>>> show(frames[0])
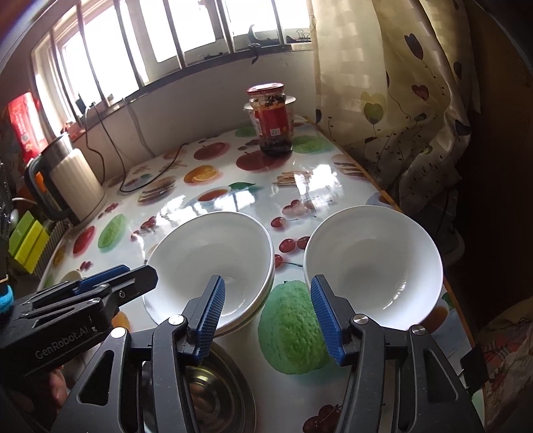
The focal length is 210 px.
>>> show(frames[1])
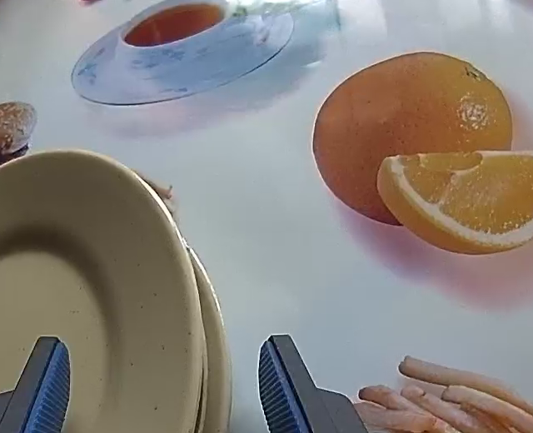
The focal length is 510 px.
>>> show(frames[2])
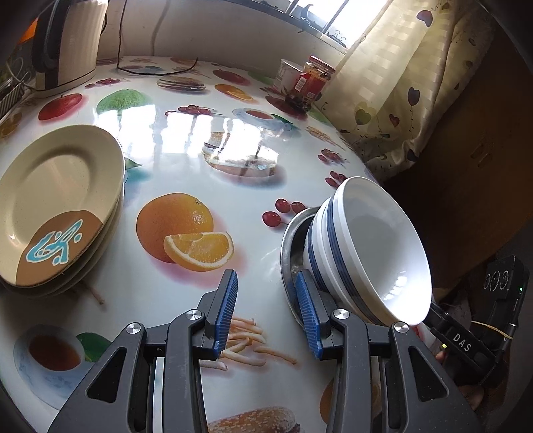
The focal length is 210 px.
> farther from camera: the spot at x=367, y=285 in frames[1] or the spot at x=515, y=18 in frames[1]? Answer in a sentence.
Of the spot at x=367, y=285 in frames[1] and the spot at x=515, y=18 in frames[1], the camera is farther from the spot at x=515, y=18 in frames[1].
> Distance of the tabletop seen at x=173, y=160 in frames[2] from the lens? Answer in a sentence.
The tabletop seen at x=173, y=160 in frames[2] sits 18.7 cm from the camera.
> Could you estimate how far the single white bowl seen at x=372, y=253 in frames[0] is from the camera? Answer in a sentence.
From where the picture was taken, the single white bowl seen at x=372, y=253 in frames[0] is about 16.2 cm away.
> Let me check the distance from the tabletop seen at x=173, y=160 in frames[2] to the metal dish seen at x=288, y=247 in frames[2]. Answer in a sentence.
A string stretched from the tabletop seen at x=173, y=160 in frames[2] to the metal dish seen at x=288, y=247 in frames[2] would measure 14.3 cm.
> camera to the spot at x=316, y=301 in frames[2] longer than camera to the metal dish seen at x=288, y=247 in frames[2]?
nope
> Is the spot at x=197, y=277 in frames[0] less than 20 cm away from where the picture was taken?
yep
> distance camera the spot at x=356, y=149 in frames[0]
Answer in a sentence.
The spot at x=356, y=149 in frames[0] lies at roughly 45.4 cm from the camera.
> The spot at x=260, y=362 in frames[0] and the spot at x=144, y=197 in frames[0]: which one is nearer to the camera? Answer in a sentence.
In the comparison between the spot at x=260, y=362 in frames[0] and the spot at x=144, y=197 in frames[0], the closer to the camera is the spot at x=260, y=362 in frames[0].
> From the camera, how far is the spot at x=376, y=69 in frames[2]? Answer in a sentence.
The camera sees the spot at x=376, y=69 in frames[2] at a depth of 40.2 cm.
